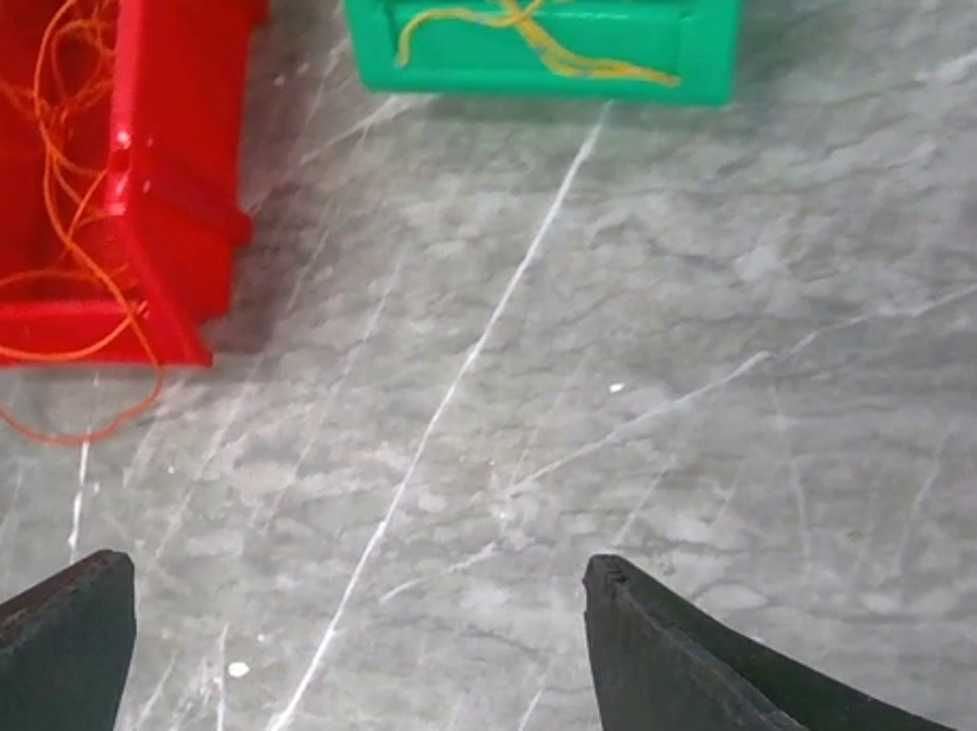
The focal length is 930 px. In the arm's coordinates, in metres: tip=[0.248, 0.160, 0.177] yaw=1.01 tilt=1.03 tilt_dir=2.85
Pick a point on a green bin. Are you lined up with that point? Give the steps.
Green bin: pixel (536, 47)
Where the gripper would land, going straight down: (578, 557)
Offset right in the picture: about 0.001 m
Offset up in the picture: about 0.151 m
Picture right, in the arm's axes = (cos(yaw), sin(yaw)) = (cos(1.01), sin(1.01)) = (0.532, 0.847)
Picture up, in the arm's axes = (-sin(yaw), cos(yaw)) = (-0.847, 0.532)
Move = offset right * picture right + offset up * picture up = 0.001 * (0.532, 0.847) + 0.151 * (-0.847, 0.532) = (-0.127, 0.081) m
New position = tip + move = (0.248, 0.160) + (-0.127, 0.081) = (0.121, 0.241) m
Length of the move = sqrt((-0.127)^2 + 0.081^2) = 0.151 m
Lined up (within 0.02 m)? 0.151 >= 0.02, so no
